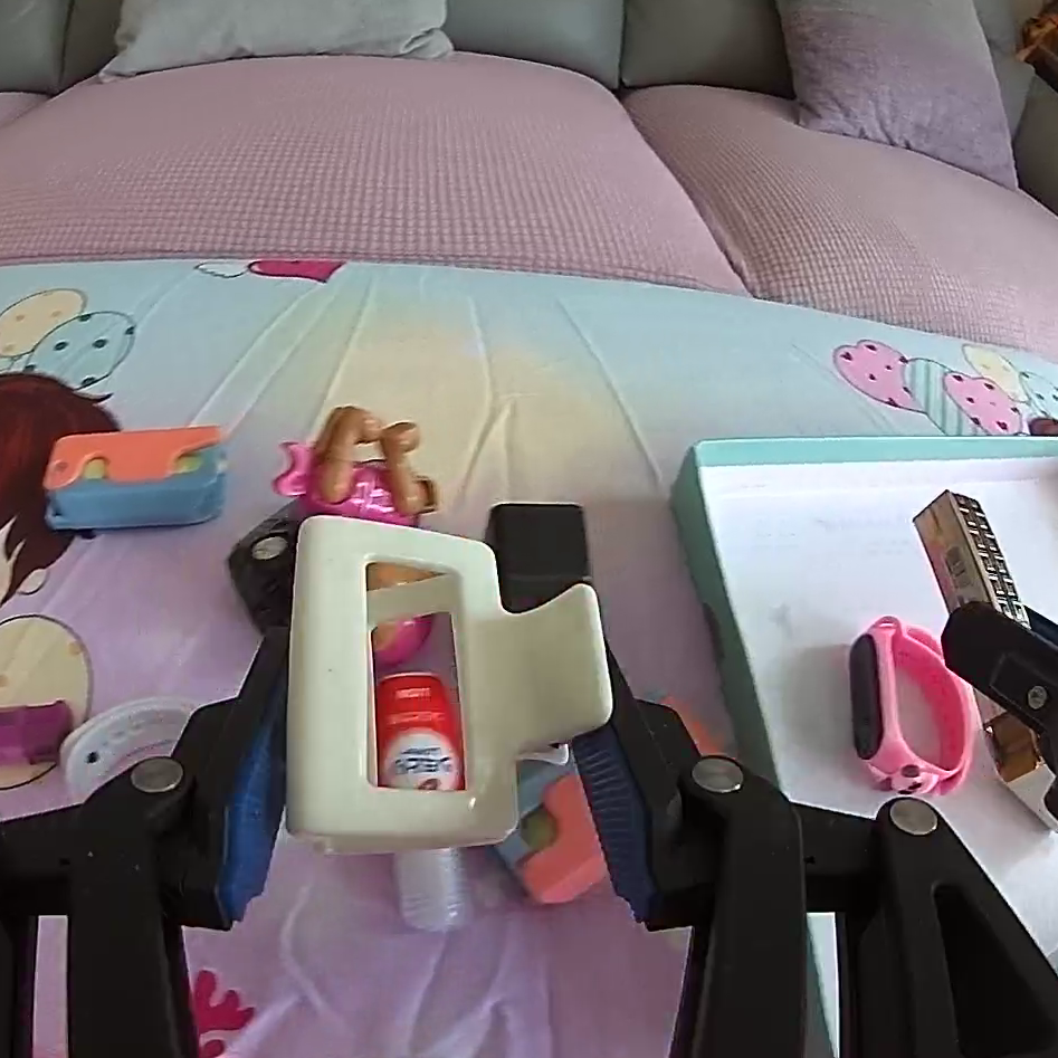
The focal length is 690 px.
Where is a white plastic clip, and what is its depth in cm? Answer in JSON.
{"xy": [533, 683], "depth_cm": 10.1}
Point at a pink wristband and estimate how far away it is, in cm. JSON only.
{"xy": [893, 648], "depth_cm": 20.0}
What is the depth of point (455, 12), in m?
0.706
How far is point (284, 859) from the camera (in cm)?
17.0
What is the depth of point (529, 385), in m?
0.297
